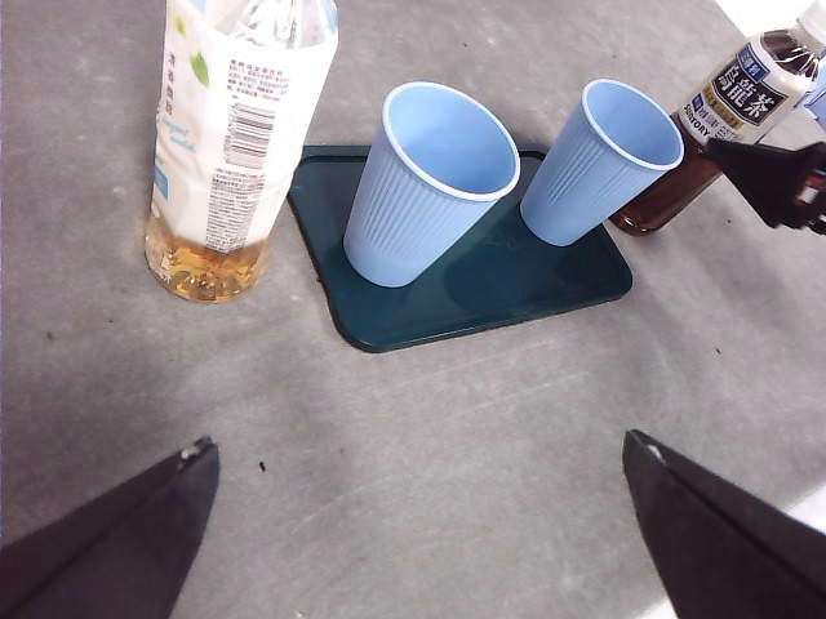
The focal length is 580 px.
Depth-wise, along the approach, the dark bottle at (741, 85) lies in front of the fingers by 13.0 in.
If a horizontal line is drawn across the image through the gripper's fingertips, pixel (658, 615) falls below it.
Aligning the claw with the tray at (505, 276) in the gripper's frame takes 2.4 in right and 2.3 in down.
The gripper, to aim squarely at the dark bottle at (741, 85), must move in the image up.
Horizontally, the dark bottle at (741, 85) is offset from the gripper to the right.
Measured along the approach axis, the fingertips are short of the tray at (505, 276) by 12.4 in.
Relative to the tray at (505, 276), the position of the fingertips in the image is lower.
